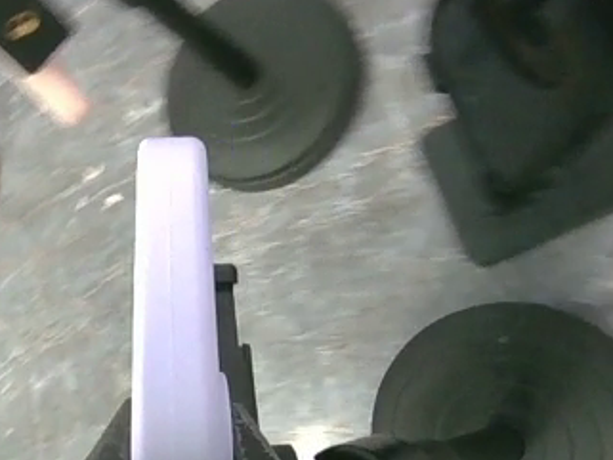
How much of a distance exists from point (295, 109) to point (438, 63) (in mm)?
107

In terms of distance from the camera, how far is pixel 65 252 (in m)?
0.439

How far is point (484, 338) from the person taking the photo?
33.3 cm

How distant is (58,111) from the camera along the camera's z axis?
27.1cm

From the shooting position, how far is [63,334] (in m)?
0.426

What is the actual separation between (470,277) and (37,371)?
10.04 inches

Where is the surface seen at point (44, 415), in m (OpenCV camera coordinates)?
(-0.155, 0.110, 0.420)

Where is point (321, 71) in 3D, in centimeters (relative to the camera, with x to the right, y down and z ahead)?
(0.6, -7.7, 38.3)

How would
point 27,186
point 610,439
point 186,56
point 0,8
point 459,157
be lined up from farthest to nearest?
1. point 27,186
2. point 186,56
3. point 459,157
4. point 610,439
5. point 0,8

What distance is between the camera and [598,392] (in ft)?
1.017

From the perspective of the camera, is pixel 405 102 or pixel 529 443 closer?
pixel 529 443

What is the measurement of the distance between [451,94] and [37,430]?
30.0cm

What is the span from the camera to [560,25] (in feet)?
0.742

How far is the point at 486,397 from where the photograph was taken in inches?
12.78

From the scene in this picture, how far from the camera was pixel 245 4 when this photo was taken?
1.339 feet

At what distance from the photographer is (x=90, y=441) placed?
1.326ft

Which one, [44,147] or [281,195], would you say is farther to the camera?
[44,147]

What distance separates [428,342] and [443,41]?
5.18 inches

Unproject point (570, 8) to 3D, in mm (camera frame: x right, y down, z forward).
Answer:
(70, -59, 221)

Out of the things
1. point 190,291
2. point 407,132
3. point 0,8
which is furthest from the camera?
point 407,132

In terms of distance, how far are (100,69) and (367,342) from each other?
239 millimetres

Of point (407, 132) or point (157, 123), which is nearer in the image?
point (407, 132)

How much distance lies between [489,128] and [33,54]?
156 mm
